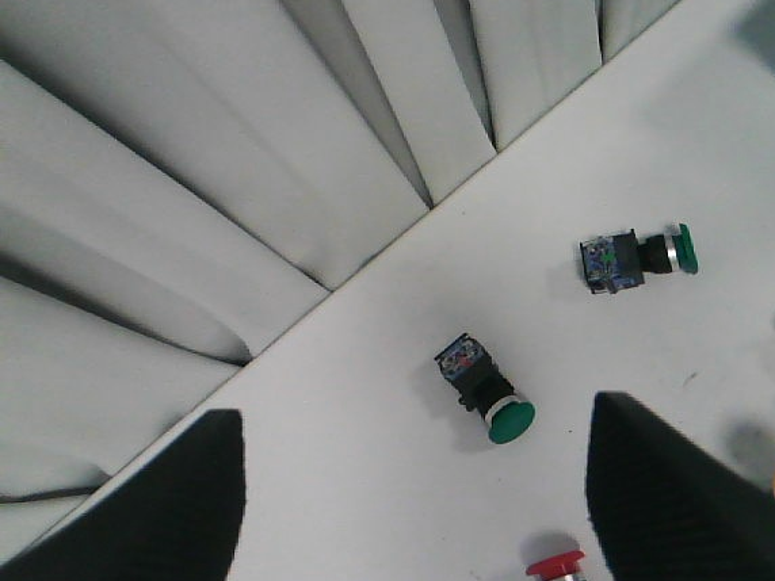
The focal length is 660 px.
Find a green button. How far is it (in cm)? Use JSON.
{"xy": [512, 419], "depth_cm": 46.7}
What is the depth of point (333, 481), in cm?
51.6
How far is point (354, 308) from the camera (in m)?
0.578
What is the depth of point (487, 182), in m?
0.588
